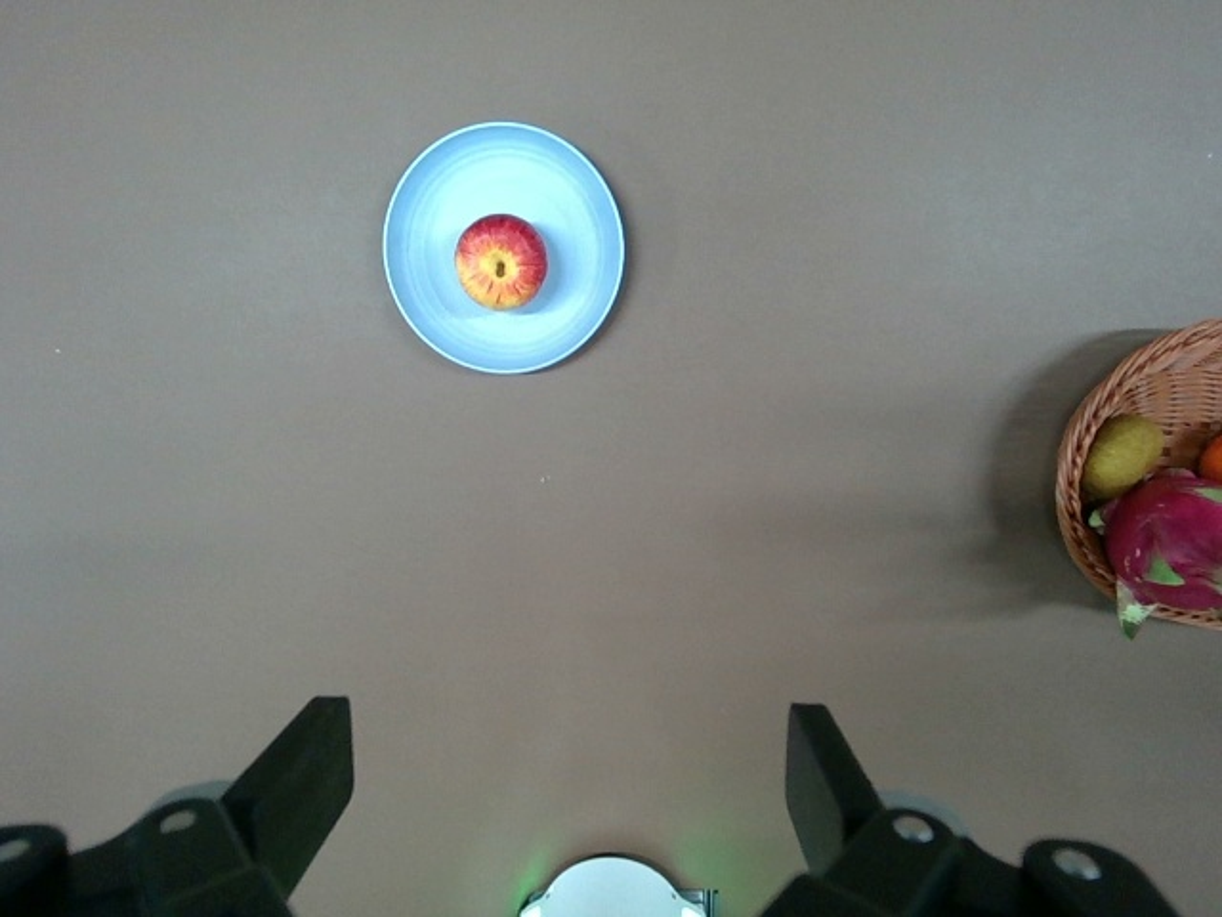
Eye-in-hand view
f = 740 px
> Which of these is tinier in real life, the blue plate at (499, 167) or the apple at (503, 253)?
the apple
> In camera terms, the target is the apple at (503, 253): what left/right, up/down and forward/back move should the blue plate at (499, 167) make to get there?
right 0.9 cm, down 8.1 cm and back 3.7 cm
